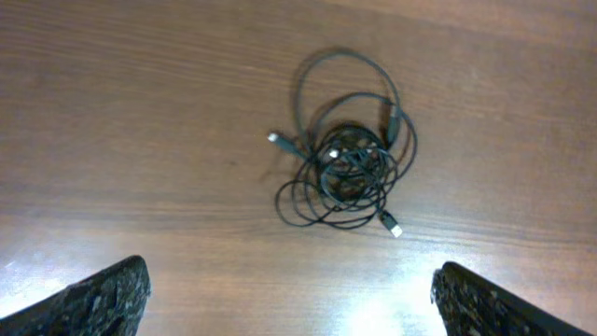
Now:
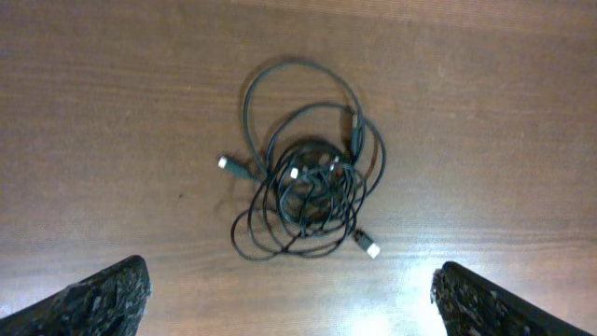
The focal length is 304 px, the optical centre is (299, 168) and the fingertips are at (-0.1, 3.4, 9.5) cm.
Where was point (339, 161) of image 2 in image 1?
[375, 146]
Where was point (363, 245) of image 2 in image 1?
[387, 225]
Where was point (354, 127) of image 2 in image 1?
[392, 117]
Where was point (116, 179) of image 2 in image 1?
[179, 143]
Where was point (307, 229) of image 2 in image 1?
[341, 203]
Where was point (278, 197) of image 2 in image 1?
[319, 173]
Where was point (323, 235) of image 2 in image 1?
[355, 211]
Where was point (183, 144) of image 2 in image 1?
[239, 117]
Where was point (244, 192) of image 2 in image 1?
[288, 166]
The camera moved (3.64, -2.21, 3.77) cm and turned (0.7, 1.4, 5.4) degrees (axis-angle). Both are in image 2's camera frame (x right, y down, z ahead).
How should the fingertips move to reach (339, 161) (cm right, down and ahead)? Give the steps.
Same point in image 1: (375, 146)
Lens distortion: small
With the camera's turn undone = (375, 146) rotated by (-0.7, -1.4, -5.4) degrees = (365, 143)
Parallax in x = 365 - 339 = 26 px
Pixels from centre = 365 - 299 = 66 px
Depth = (focal length * move right - pixels from centre * move ahead) / parallax = (304 * 3.64 - 66 * 3.77) / 26 = (1106.56 - 248.82) / 26 = 857.74 / 26 = 33.0 cm
Right of the camera = (x - centre x) * depth / focal length = (339 - 299) * 33.0 / 304 = 4.3 cm
Down from the camera = (y - centre y) * depth / focal length = (161 - 168) * 33.0 / 304 = -0.8 cm
From the fingertips = (right, down, depth) - fingertips = (4.3, -0.8, 33.0) - (-0.1, 3.4, 9.5) = (4.4, -4.2, 23.5) cm
If I closed now, would that point be between the fingertips? no
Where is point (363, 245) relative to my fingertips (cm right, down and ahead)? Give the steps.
Same point in image 1: (387, 225)
Lens distortion: small
With the camera's turn undone = (387, 225) rotated by (-0.7, -1.4, -5.4) degrees = (384, 220)
Parallax in y = 220 - 245 = -25 px
Pixels from centre = 220 - 168 = 52 px
Depth = (focal length * move down - pixels from centre * move ahead) / parallax = (304 * (-2.21) - 52 * 3.77) / (-25) = (-671.84 - 196.04) / (-25) = -867.88 / (-25) = 34.7 cm
Right of the camera = (x - centre x) * depth / focal length = (363 - 299) * 34.7 / 304 = 7.3 cm
Down from the camera = (y - centre y) * depth / focal length = (245 - 168) * 34.7 / 304 = 8.8 cm
From the fingertips = (right, down, depth) - fingertips = (7.3, 8.8, 34.7) - (-0.1, 3.4, 9.5) = (7.4, 5.4, 25.2) cm
If I closed now, would that point be between the fingertips? no
